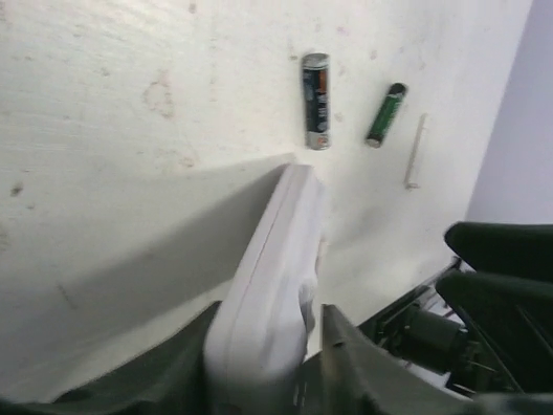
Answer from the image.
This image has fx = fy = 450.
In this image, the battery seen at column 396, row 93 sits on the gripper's right.
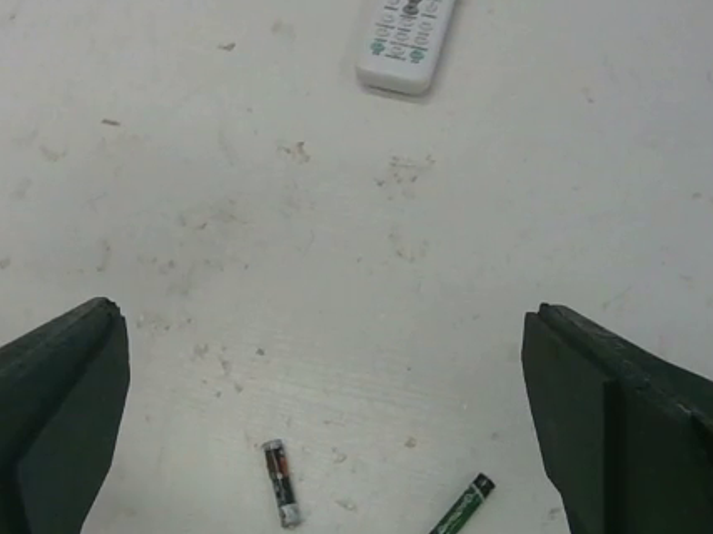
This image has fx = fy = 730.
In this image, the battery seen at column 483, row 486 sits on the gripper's right.
